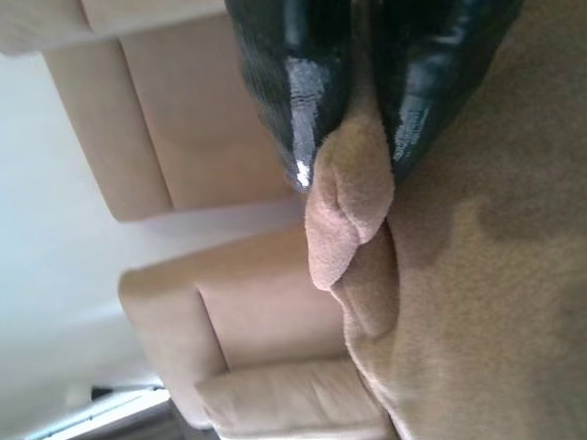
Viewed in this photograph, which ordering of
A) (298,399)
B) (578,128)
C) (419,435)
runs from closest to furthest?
1. (578,128)
2. (419,435)
3. (298,399)

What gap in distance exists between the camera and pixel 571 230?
0.077 metres

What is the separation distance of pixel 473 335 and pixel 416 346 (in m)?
0.017

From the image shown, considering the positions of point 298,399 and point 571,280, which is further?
point 298,399

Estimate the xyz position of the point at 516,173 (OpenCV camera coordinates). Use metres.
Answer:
(0.044, -0.009, 0.080)

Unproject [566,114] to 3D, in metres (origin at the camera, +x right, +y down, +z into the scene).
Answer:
(0.052, -0.020, 0.077)

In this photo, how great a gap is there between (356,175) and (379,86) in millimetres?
15

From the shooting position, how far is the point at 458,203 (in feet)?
0.284

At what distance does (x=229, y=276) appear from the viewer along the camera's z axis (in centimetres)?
85.4

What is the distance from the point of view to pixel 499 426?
0.091 metres

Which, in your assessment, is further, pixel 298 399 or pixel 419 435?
pixel 298 399

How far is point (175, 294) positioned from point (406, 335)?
0.795 meters

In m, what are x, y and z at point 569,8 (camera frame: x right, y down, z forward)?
(0.051, -0.039, 0.074)

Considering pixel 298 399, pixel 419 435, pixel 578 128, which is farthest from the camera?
pixel 298 399

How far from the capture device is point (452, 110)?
0.229 feet

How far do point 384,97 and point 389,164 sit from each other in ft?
0.038

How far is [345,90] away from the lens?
6.4 cm

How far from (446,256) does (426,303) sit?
0.013 m

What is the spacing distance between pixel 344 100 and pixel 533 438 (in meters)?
0.080

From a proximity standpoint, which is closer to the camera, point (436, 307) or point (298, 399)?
point (436, 307)

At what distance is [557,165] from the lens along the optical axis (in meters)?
0.077

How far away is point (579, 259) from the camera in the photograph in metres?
0.077

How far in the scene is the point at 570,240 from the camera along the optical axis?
78mm
